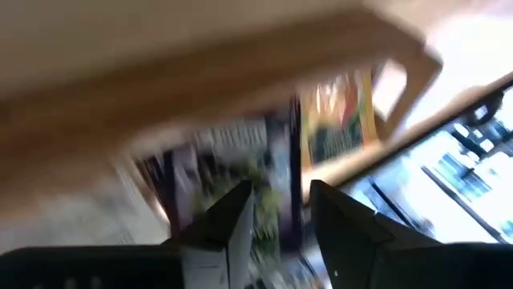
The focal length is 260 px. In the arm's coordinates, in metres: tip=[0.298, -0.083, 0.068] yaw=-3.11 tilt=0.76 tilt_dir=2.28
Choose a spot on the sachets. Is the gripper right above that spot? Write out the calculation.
Sachets: pixel (333, 120)
Where the gripper would land: (254, 142)
Error right in the picture ≈ 0.060 m
Error up in the picture ≈ -0.024 m (as if seen from straight overhead; perspective puts the point's pixel above the landing spot)
Picture right, in the arm's axes = (cos(yaw), sin(yaw)) = (cos(-3.11), sin(-3.11)) = (-1.000, -0.032)
Picture up, in the arm's axes = (-sin(yaw), cos(yaw)) = (0.032, -1.000)
Move = error right × picture right + error up × picture up = 0.060 × (-1.000, -0.032) + (-0.024) × (0.032, -1.000) = (-0.061, 0.022) m
Goal = tip + move = (0.298, -0.083) + (-0.061, 0.022) = (0.237, -0.061) m
Length of the move = √((-0.061)² + 0.022²) = 0.065 m
Lined up (within 0.02 m)? 0.065 ≥ 0.02, so no
